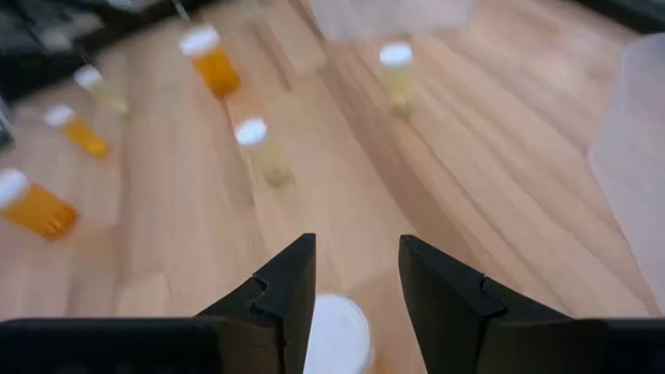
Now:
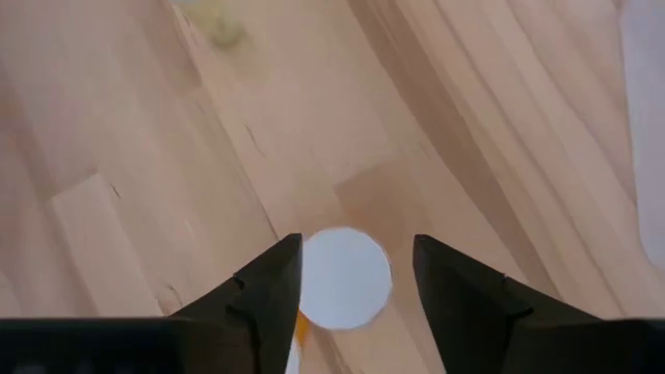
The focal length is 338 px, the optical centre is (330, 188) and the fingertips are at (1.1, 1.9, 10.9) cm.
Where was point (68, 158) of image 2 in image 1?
[146, 258]
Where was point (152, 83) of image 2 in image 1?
[220, 210]
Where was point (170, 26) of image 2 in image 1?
[243, 174]
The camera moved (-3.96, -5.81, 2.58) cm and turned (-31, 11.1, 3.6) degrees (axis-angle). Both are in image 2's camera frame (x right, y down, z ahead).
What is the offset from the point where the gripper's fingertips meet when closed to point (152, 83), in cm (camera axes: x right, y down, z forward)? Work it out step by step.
In image 1: (220, 210)
Lens distortion: small
Without the rotation = (220, 210) rotated by (31, -11.1, -3.6) degrees = (116, 17)
Shift in y = 17 - 83 = -66 px
Pixels from centre = 17 - 188 = -171 px
Depth = (focal length * move down - pixels from centre * move ahead) / shift = (338 * (-5.81) - (-171) * 2.58) / (-66) = (-1963.78 - (-441.18)) / (-66) = -1522.6 / (-66) = 23.1 cm
Right of the camera ≈ -12.4 cm
Down from the camera ≈ -7.2 cm
Offset = (right, down, depth) - fingertips = (-12.4, -7.2, 23.1) - (1.1, 1.9, 10.9) = (-13.5, -9.1, 12.2) cm
Between the fingers? no
